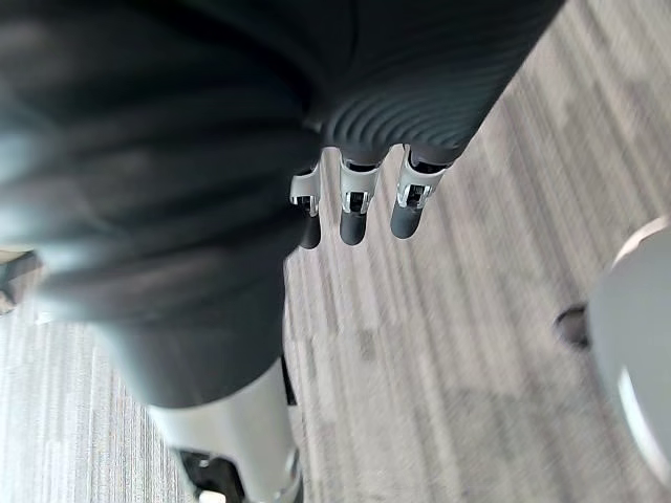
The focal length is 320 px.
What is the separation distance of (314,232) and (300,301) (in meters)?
0.57

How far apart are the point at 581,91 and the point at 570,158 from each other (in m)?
0.12

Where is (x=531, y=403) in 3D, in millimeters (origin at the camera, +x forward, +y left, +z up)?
(507, -327, -225)

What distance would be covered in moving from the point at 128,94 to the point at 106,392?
1.23m

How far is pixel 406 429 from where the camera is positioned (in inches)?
22.88

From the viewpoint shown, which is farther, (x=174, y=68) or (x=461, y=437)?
(x=461, y=437)

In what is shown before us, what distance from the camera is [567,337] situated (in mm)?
499

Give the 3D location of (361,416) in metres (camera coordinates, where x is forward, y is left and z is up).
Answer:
(0.621, -0.067, -0.299)

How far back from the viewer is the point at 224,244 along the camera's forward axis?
5.7 cm

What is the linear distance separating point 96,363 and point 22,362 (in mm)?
516

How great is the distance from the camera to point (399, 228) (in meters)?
0.18

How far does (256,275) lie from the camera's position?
0.06 meters

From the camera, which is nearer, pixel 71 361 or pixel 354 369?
pixel 354 369

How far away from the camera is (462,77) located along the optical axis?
0.07 m

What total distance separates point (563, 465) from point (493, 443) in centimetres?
9.7

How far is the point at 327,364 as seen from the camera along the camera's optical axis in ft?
2.20

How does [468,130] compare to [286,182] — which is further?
[468,130]

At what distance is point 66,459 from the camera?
1.03 m

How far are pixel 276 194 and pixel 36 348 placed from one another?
1.64 meters

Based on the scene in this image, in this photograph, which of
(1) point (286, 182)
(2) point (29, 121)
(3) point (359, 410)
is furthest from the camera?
(3) point (359, 410)

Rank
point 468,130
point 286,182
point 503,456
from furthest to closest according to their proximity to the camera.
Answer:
1. point 503,456
2. point 468,130
3. point 286,182

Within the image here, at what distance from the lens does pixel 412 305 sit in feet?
2.00

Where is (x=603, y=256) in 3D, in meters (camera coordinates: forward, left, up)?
(0.495, -0.434, 0.013)
